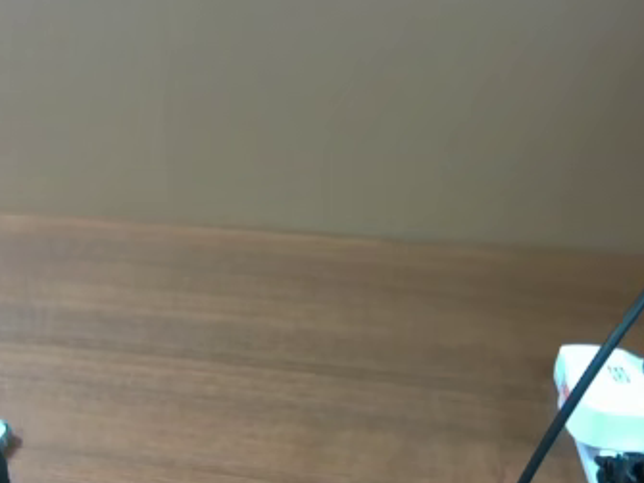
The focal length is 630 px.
How far does the point at <471, 185> lie from the point of view of this shot, in cm? Number only. -> 61.9
Estimate, in the real 3D scene, the distance from the point at <350, 37> to the point at <641, 210>. Use cm. Number only. -> 32.8
Need depth of the point at <477, 116> from the camera. Use cm. Number only. -> 59.0
How far apart, point to point, are the point at <477, 116> and the point at <531, 74>, in cm? Number only. -> 5.9
Any idea how far the point at <450, 220> is from the point at <608, 87>, in cm? Number only. -> 18.7
